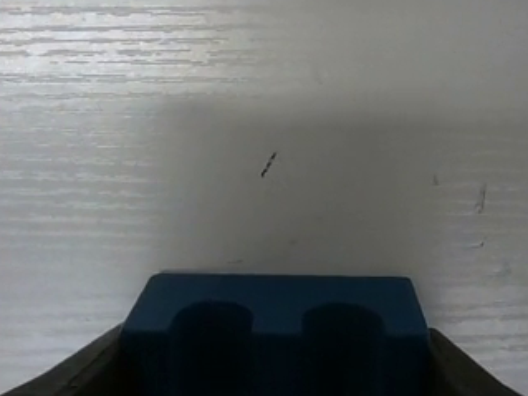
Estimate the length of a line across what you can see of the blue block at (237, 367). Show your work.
True size ≈ 5.8 cm
Edge pixels: (127, 366), (425, 370)
Apparent size = sqrt((425 - 127)^2 + (370 - 366)^2) = 298 px
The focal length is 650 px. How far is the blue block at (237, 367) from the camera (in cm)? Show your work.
Depth = focal length * true size / apparent size = 650 * 5.8 / 298 = 12.7 cm
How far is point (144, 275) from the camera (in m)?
0.149
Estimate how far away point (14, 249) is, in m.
0.147
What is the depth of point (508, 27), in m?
0.128
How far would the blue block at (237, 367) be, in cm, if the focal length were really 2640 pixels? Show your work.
Depth = focal length * true size / apparent size = 2640 * 5.8 / 298 = 51.4 cm
